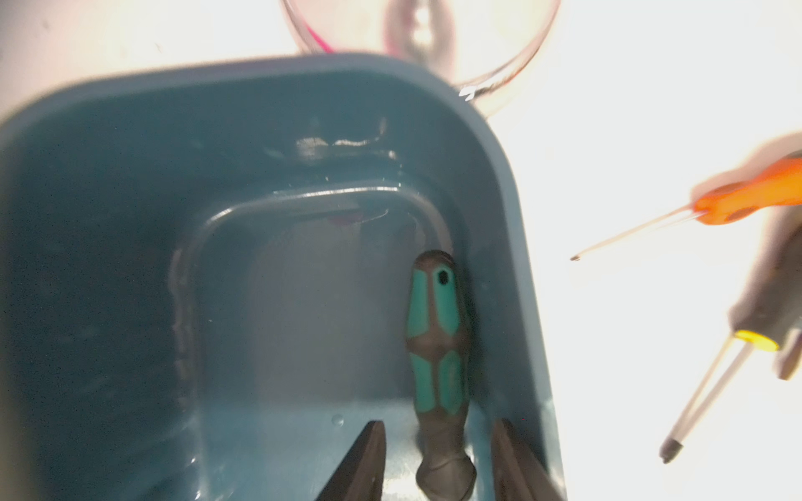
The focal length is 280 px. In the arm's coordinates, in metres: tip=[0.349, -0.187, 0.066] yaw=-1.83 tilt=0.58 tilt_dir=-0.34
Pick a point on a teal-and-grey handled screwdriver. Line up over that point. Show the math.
Teal-and-grey handled screwdriver: pixel (438, 336)
Spot straight below the gripper: (420, 403)
Gap right in the image ≈ 0.007 m
Gap up in the image ≈ 0.026 m
Image right, in the arm's axes = (cos(yaw), sin(yaw)) = (cos(-1.83), sin(-1.83)) = (-0.256, -0.967)
Image up, in the arm's axes = (-sin(yaw), cos(yaw)) = (0.967, -0.256)
Move = gap right × image right + gap up × image up = 0.007 × (-0.256, -0.967) + 0.026 × (0.967, -0.256) = (0.023, -0.013) m
Target = tip + move = (0.349, -0.187) + (0.023, -0.013) = (0.372, -0.200) m
Distance to move = √(0.023² + (-0.013)²) = 0.026 m
Lined up before moving (within 0.02 m)? 0.026 ≥ 0.02, so no
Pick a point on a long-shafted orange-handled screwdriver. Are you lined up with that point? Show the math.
Long-shafted orange-handled screwdriver: pixel (733, 201)
Spot straight below the gripper: (420, 403)
Gap right in the image ≈ 0.164 m
Gap up in the image ≈ 0.089 m
Image right, in the arm's axes = (cos(yaw), sin(yaw)) = (cos(-1.83), sin(-1.83)) = (-0.256, -0.967)
Image up, in the arm's axes = (-sin(yaw), cos(yaw)) = (0.967, -0.256)
Move = gap right × image right + gap up × image up = 0.164 × (-0.256, -0.967) + 0.089 × (0.967, -0.256) = (0.044, -0.181) m
Target = tip + move = (0.349, -0.187) + (0.044, -0.181) = (0.393, -0.368) m
Distance to move = √(0.044² + (-0.181)²) = 0.186 m
Lined up (within 0.02 m)? 0.186 ≥ 0.02, so no
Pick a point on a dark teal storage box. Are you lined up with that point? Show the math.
Dark teal storage box: pixel (227, 206)
Spot straight below the gripper: (420, 403)
Gap right in the image ≈ -0.096 m
Gap up in the image ≈ 0.083 m
Image right, in the arm's axes = (cos(yaw), sin(yaw)) = (cos(-1.83), sin(-1.83)) = (-0.256, -0.967)
Image up, in the arm's axes = (-sin(yaw), cos(yaw)) = (0.967, -0.256)
Move = gap right × image right + gap up × image up = -0.096 × (-0.256, -0.967) + 0.083 × (0.967, -0.256) = (0.105, 0.072) m
Target = tip + move = (0.349, -0.187) + (0.105, 0.072) = (0.454, -0.115) m
Distance to move = √(0.105² + 0.072²) = 0.127 m
Lined up (within 0.02 m)? 0.127 ≥ 0.02, so no
